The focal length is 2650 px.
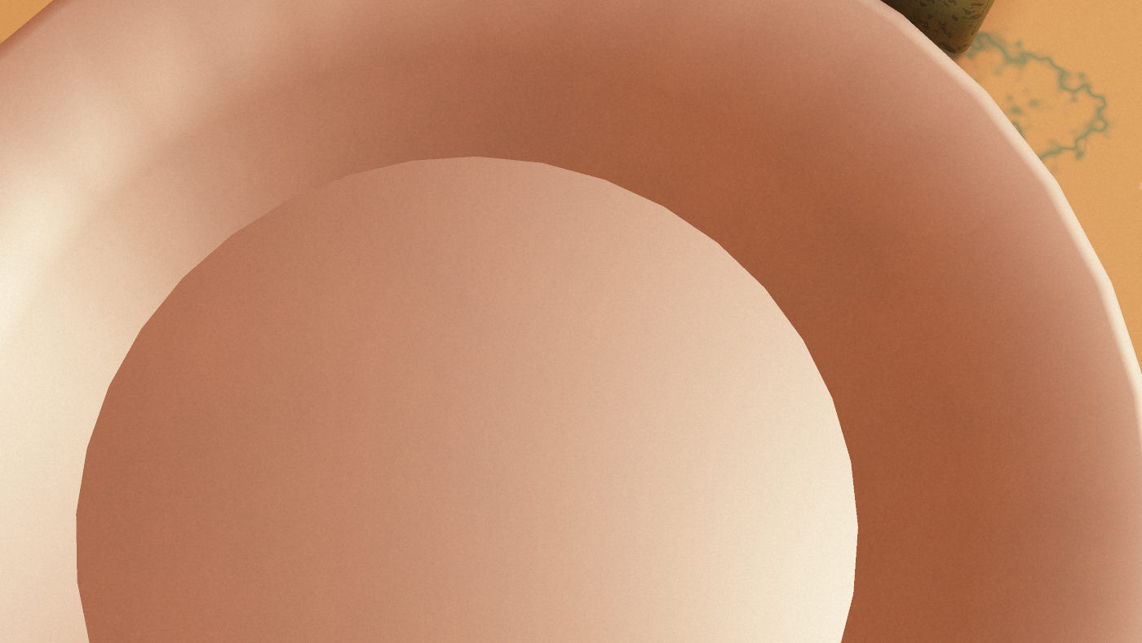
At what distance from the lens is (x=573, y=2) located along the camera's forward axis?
51.2 cm

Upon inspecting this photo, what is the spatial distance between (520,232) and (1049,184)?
10.0 cm

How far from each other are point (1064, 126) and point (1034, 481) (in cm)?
7.8

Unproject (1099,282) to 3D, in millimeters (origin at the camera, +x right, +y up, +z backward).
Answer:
(97, 7, -488)

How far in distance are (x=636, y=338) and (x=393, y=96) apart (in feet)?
0.22

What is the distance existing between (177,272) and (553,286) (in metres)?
0.07

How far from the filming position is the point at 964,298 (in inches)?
19.46

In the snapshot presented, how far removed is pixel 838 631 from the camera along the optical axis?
484 millimetres

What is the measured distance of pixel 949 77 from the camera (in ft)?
1.64

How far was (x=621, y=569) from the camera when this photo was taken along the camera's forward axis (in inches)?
19.19

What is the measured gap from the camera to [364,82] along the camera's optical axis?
0.51 metres

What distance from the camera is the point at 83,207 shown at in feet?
1.64

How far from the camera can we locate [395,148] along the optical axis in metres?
0.51

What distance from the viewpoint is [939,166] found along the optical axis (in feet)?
1.64

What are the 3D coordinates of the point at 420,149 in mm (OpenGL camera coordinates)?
(-29, 33, -512)

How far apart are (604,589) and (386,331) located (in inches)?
2.53

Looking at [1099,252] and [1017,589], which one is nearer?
[1017,589]

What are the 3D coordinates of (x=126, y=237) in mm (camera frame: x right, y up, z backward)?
(-84, 16, -502)

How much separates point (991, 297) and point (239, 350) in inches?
5.56
